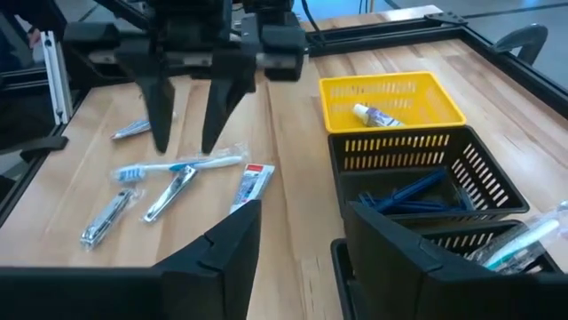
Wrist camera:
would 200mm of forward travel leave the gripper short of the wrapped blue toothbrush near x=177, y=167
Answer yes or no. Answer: Yes
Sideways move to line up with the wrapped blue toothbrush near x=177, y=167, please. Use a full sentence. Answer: I need to move sideways to line up with the wrapped blue toothbrush near x=177, y=167, and the move is 141mm left.
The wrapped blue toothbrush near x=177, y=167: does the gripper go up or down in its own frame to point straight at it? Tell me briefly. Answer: It's down.
